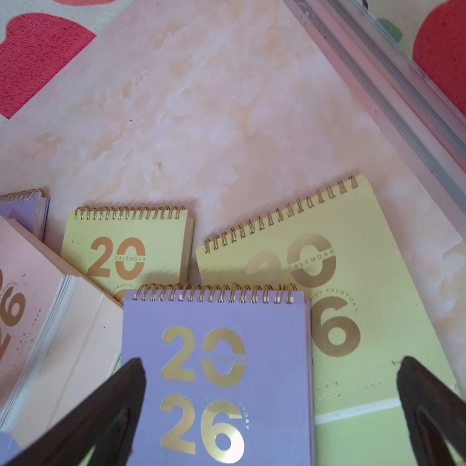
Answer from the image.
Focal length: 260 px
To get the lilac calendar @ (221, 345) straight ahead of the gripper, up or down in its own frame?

down

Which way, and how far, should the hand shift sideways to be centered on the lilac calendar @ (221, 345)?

3.6 centimeters left

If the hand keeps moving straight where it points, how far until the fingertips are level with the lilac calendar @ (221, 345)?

7.4 centimeters

